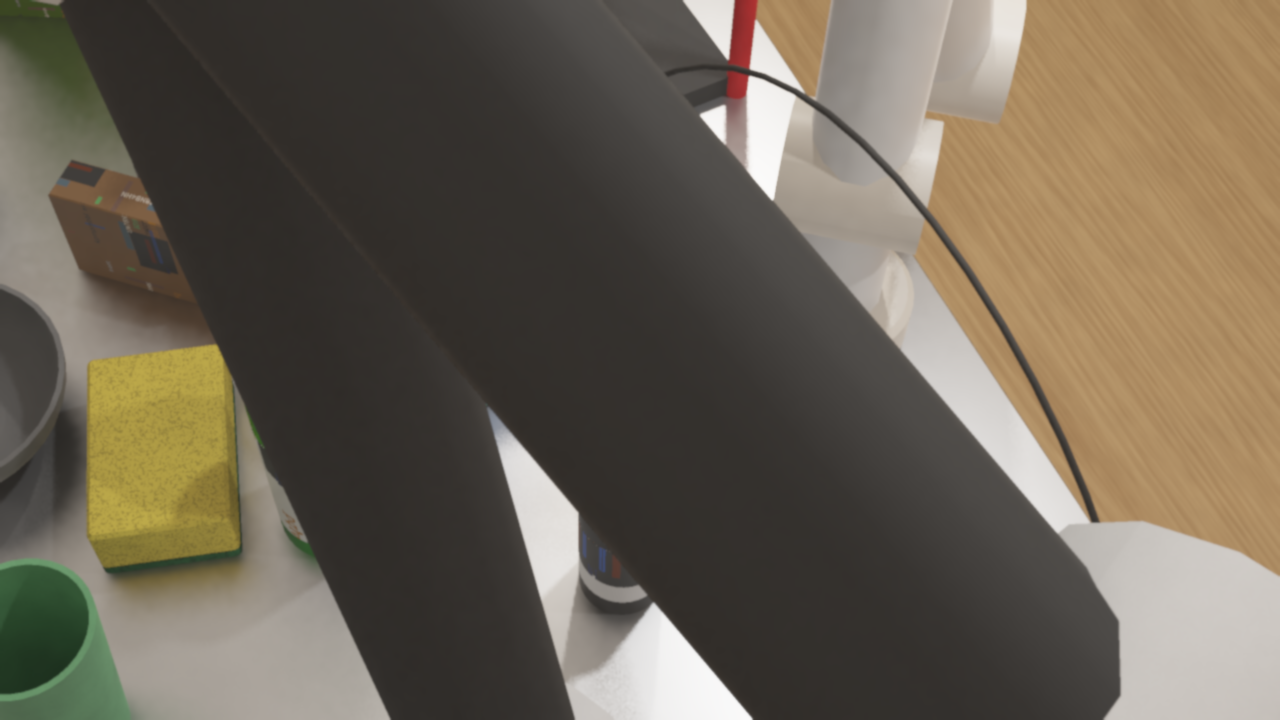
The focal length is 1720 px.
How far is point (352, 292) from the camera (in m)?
0.419
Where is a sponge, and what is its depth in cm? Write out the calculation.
Position in the image: (162, 459)
Opposite edges: (155, 352), (166, 565)
Apparent size = sqrt((166 - 155)**2 + (565 - 352)**2) = 213 px
True size ~ 11.4 cm
Distance = focal length * true size / apparent size = 1720 * 11.4 / 213 = 92.1 cm
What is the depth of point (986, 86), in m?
0.925
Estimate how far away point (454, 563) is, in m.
0.516
